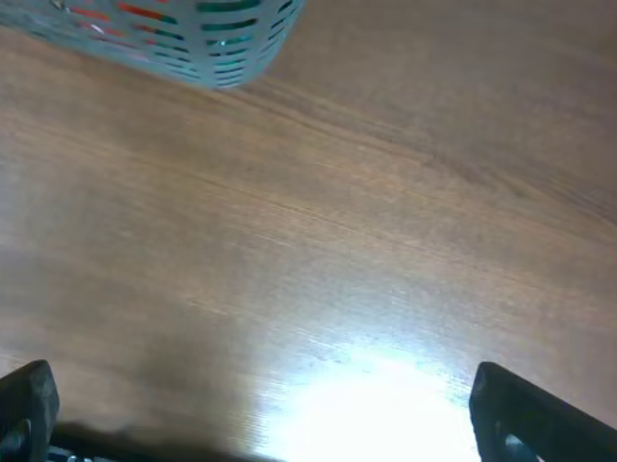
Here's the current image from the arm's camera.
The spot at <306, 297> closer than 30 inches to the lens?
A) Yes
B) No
A
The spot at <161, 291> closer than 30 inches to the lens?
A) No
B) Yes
B
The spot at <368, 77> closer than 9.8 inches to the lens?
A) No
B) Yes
A
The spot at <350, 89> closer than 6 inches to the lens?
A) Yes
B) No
B
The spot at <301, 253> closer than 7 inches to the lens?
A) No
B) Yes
A
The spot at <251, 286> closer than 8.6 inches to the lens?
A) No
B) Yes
A
